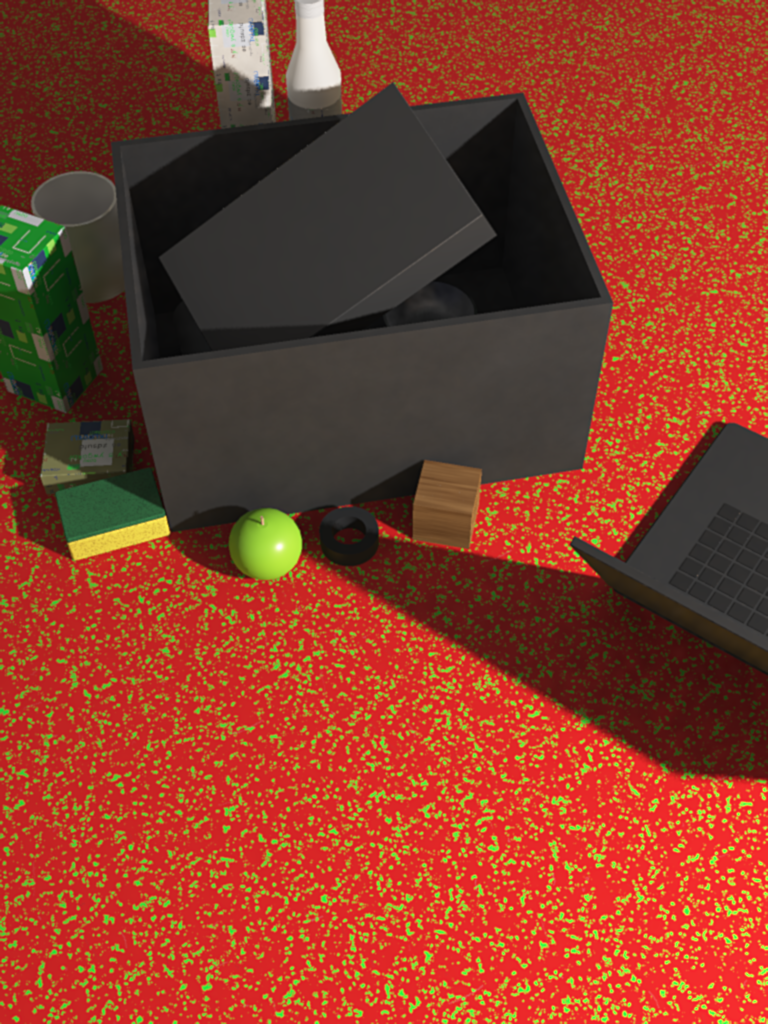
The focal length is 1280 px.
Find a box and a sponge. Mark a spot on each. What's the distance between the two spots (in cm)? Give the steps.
Box: at (330, 234), depth ≈ 109.9 cm
Sponge: at (111, 513), depth ≈ 117.0 cm
Offset across the image ≈ 31.5 cm
Depth offset = 117.0 − 109.9 = 7.1 cm
Total distance = √(offset across the image² + depth offset²) = √(31.5² + 7.1²) = 32.3 cm
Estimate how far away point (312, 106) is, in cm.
140.2
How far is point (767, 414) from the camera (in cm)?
128.3
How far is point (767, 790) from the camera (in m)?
1.037
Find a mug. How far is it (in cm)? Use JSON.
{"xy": [89, 237], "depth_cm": 131.9}
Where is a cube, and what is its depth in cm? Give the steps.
Location: (446, 504)
Edges: (439, 543), (452, 464)
Size in pixels = √((452 − 439)² + (543 − 464)²) = 80 px
Actual size ≈ 7.4 cm
Distance from the camera = focal length × actual size ÷ size in pixels = 1280 × 7.4 ÷ 80 = 118.4 cm
